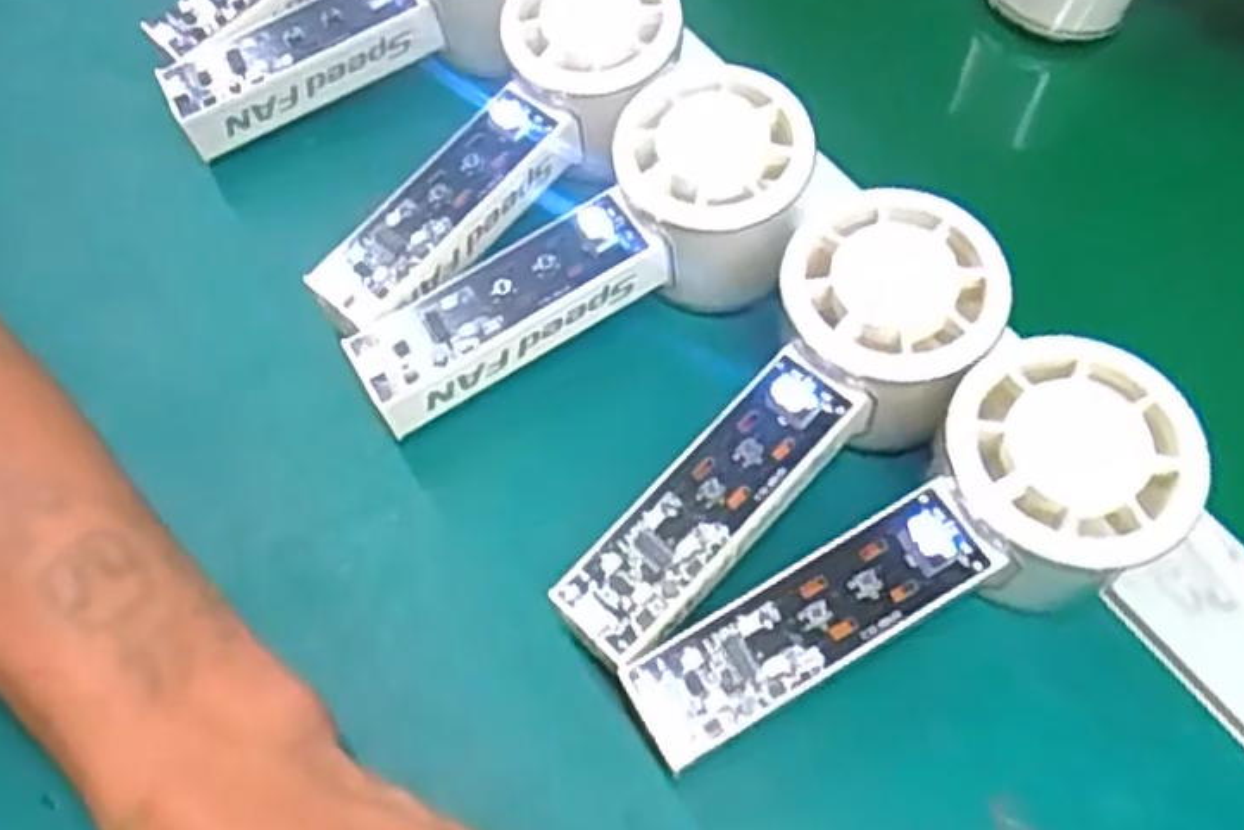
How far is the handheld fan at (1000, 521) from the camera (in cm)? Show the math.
Opposite edges: (622, 686), (1188, 401)
True size ≈ 16.4 cm
Size in the image = √((1188 - 622)² + (686 - 401)²) = 634 px
Focal length ≈ 1120 px
Depth = focal length × true size / size in the image = 1120 × 16.4 / 634 = 29.0 cm
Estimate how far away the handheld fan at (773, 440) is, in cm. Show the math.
Opposite edges: (954, 202), (612, 671)
True size ≈ 16.0 cm
Size in the image = √((954 - 612)² + (671 - 202)²) = 580 px
Depth = focal length × true size / size in the image = 1120 × 16.0 / 580 = 30.9 cm
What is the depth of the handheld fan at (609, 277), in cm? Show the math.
Opposite edges: (397, 441), (801, 103)
True size ≈ 16.2 cm
Size in the image = √((801 - 397)² + (441 - 103)²) = 527 px
Depth = focal length × true size / size in the image = 1120 × 16.2 / 527 = 34.4 cm
